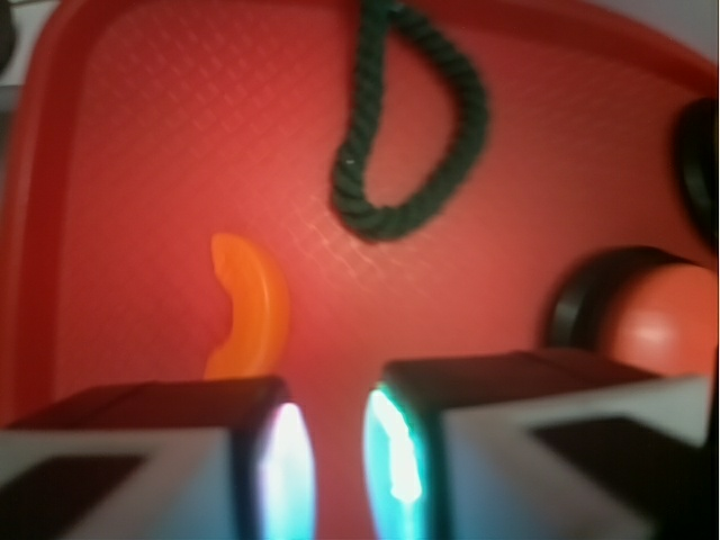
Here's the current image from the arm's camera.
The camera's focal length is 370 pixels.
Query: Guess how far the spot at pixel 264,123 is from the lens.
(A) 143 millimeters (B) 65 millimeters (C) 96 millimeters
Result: A
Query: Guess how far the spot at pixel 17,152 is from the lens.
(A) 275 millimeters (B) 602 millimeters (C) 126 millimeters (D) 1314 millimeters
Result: C
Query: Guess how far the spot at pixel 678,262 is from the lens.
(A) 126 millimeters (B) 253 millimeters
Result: A
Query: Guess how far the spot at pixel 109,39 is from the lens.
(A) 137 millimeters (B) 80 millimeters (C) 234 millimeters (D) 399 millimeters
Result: A
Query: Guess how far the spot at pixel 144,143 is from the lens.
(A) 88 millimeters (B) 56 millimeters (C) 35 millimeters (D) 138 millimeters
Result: D
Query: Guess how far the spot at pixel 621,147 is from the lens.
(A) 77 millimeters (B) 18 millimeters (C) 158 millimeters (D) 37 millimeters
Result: C
